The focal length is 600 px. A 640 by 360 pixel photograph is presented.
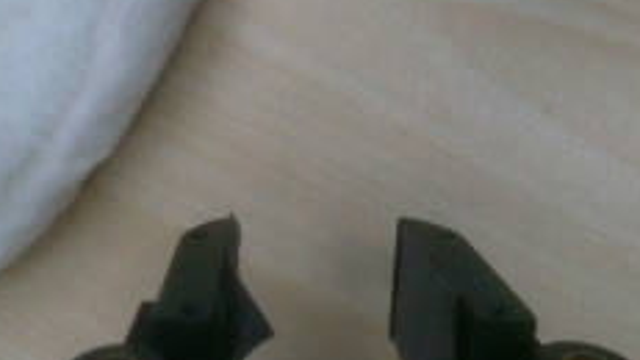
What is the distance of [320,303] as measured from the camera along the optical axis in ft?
0.423

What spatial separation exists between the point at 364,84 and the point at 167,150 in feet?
0.152

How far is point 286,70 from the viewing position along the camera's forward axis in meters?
0.133

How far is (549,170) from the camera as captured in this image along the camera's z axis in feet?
0.410

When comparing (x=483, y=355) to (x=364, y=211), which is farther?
(x=364, y=211)

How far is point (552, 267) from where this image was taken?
0.405 ft

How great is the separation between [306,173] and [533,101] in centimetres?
4.8

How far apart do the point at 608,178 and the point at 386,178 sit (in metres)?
0.043

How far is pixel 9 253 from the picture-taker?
0.414 feet

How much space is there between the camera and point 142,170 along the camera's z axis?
0.448 feet

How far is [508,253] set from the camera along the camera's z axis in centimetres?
12.5

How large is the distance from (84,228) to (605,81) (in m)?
0.116

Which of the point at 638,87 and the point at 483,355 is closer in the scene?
the point at 483,355

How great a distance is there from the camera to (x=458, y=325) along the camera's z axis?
7.5 cm

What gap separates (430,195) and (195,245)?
0.057 meters

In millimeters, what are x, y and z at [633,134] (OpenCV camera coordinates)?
(60, -9, 124)

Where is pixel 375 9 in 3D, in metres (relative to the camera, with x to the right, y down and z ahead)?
(0.011, -0.036, 0.132)

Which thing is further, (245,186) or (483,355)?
(245,186)

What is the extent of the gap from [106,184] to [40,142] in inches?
0.84

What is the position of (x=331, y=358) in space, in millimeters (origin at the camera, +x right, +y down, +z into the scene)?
(2, 38, 128)

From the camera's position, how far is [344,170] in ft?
0.428
